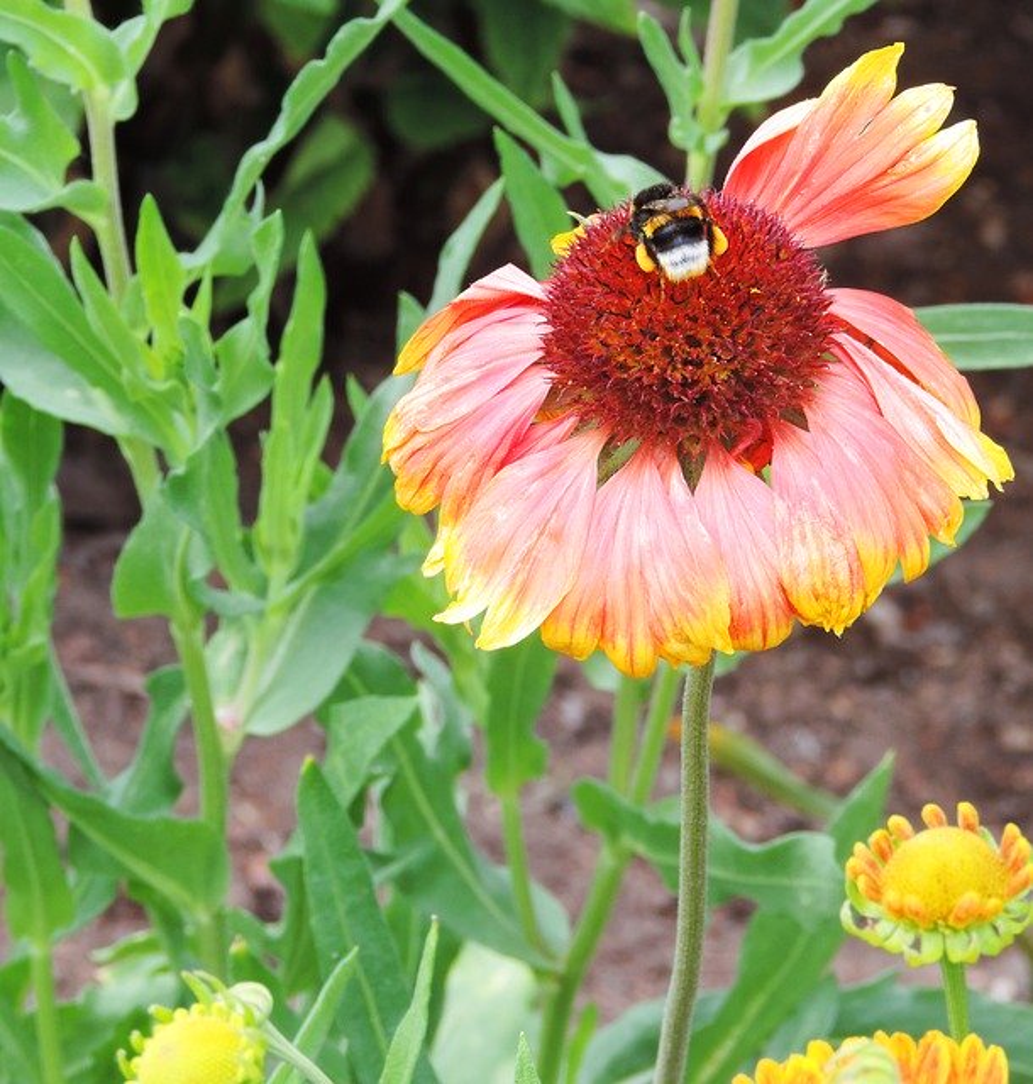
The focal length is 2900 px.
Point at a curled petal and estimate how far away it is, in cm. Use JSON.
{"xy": [852, 503], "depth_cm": 29.1}
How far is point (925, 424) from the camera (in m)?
0.297
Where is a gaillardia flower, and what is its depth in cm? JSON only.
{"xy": [700, 402], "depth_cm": 30.6}
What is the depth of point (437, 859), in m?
0.439
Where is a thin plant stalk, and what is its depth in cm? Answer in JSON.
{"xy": [688, 878], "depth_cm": 31.2}
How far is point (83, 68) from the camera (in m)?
0.380
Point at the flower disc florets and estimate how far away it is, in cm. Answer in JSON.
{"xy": [688, 332], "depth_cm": 31.1}
